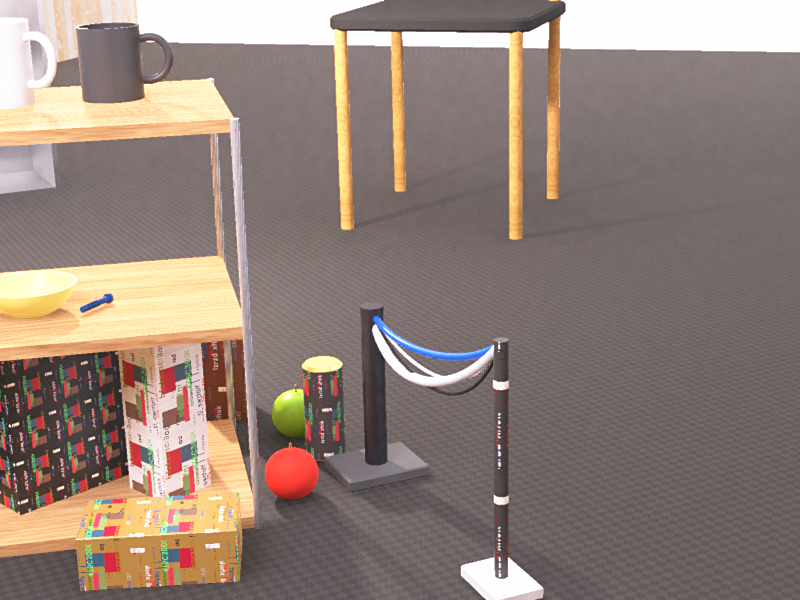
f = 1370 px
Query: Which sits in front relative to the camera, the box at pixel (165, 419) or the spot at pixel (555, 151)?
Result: box at pixel (165, 419)
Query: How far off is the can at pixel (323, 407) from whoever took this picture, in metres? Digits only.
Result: 1.79
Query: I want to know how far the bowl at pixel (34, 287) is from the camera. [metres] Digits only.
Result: 1.67
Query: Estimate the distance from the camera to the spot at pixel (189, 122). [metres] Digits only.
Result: 1.48
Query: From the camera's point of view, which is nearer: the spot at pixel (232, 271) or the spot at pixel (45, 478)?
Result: spot at pixel (45, 478)
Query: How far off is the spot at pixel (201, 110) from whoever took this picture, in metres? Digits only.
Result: 1.55
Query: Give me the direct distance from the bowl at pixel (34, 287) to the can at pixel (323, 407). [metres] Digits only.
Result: 0.40
